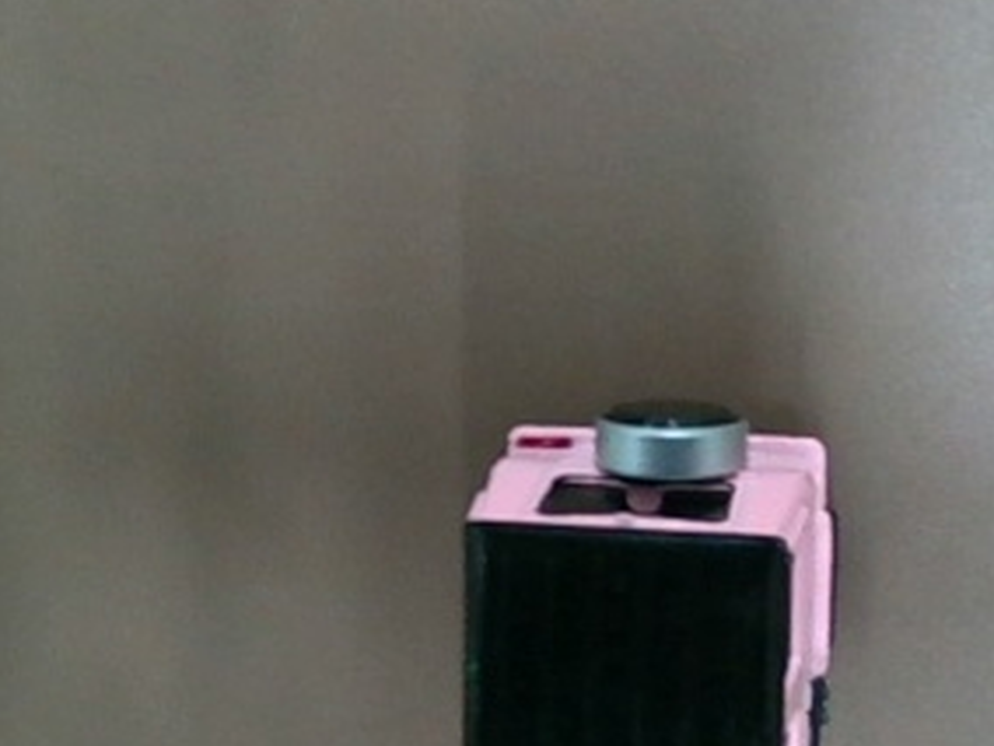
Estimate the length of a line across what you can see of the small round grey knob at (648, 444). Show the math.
Physical span ≈ 2.0 cm
Edge pixels: (596, 444), (747, 444)
Span in pixels = 747 - 596 = 151 px
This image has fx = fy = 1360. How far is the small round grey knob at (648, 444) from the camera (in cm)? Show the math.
Depth = focal length × physical span / span in pixels = 1360 × 2.0 / 151 = 18.0 cm
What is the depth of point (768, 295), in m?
0.22
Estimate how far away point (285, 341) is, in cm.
22.7
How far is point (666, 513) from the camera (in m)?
0.17
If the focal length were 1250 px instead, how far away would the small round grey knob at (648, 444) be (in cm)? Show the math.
Depth = focal length × physical span / span in pixels = 1250 × 2.0 / 151 = 16.6 cm
